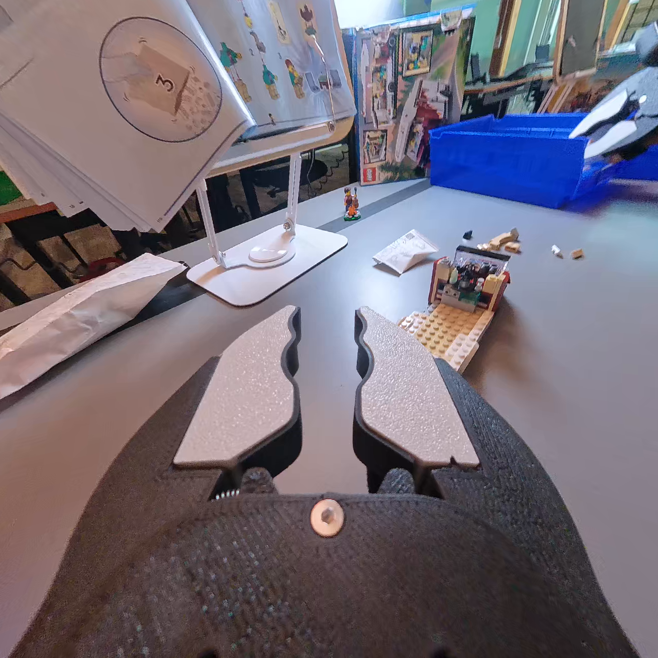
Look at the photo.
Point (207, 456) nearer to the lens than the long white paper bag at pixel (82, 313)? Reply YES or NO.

YES.

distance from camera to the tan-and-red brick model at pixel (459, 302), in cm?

Its depth is about 26.8 cm.

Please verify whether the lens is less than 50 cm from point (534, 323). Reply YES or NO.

YES.

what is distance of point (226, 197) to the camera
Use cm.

Looks like 179.3 cm.

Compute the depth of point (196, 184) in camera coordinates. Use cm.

It's roughly 23.6 cm from the lens.

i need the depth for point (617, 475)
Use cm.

Maybe 17.0 cm.

